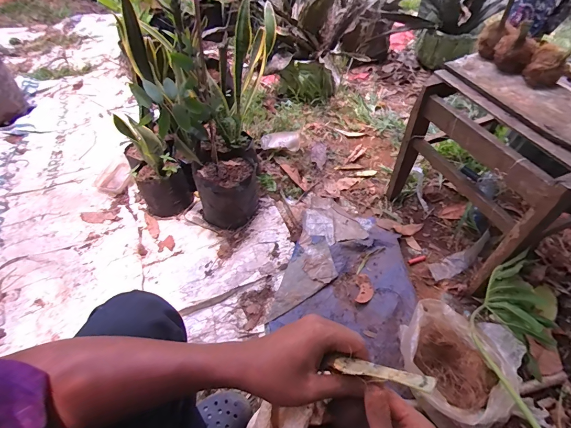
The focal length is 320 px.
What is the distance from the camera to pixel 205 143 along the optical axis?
125.4 centimetres

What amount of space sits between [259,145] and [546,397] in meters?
1.212

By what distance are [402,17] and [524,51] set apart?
111.6 centimetres

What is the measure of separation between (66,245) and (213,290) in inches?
23.30

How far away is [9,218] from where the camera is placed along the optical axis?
123.3 cm

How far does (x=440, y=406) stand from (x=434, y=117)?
0.686 m

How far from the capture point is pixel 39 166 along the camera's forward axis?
1.498 metres

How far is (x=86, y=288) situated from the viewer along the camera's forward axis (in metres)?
1.005

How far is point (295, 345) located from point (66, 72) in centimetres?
268.8

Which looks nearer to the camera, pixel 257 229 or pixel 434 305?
pixel 434 305

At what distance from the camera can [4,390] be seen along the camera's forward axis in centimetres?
29.5

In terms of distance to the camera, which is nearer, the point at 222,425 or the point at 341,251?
the point at 222,425

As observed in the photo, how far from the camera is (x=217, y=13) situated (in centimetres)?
230.6

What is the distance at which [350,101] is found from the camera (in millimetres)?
1604

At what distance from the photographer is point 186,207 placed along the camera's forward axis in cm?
117.8

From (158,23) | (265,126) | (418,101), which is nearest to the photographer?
(418,101)

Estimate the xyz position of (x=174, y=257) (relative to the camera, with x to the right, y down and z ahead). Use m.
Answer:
(-0.359, 0.140, 1.048)

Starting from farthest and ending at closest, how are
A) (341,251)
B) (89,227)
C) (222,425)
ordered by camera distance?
1. (89,227)
2. (341,251)
3. (222,425)

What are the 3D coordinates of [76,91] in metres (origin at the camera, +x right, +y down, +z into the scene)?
(-1.320, -0.775, 2.043)

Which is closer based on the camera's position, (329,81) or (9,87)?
(329,81)

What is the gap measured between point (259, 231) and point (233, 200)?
143 millimetres

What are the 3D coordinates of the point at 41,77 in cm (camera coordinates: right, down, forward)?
(-162.2, -91.1, 215.4)

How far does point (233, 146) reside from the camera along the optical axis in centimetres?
118.3
